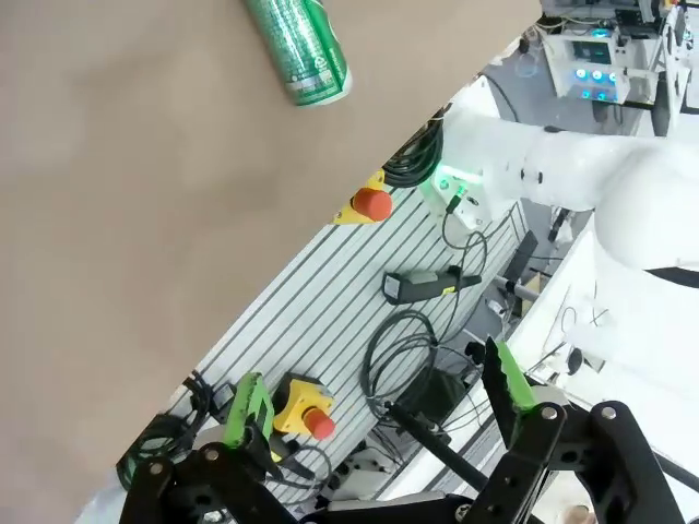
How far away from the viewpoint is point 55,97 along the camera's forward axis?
20.2cm

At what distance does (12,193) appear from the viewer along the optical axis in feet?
0.669

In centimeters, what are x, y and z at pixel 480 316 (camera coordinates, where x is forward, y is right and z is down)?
(87.1, 29.3, 10.8)

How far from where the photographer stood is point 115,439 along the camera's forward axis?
0.315 metres

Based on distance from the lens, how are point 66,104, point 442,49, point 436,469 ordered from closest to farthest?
point 66,104
point 442,49
point 436,469

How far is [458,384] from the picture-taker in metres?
0.821

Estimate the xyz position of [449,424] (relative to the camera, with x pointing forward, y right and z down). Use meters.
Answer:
(0.760, 0.201, 0.320)

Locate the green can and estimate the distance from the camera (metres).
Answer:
(296, 49), 0.260 metres

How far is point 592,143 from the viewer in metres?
0.436

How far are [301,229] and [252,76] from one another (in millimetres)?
147

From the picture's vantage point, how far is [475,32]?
1.337 feet

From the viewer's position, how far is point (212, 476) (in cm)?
8.9

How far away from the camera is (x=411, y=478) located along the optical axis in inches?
28.97

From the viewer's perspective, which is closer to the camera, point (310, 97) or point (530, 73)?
point (310, 97)

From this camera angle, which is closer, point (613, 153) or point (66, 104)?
point (66, 104)

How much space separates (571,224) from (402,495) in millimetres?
2532

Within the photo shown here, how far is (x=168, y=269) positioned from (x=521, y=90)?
229.2 centimetres

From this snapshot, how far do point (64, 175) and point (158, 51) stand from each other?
0.113 m
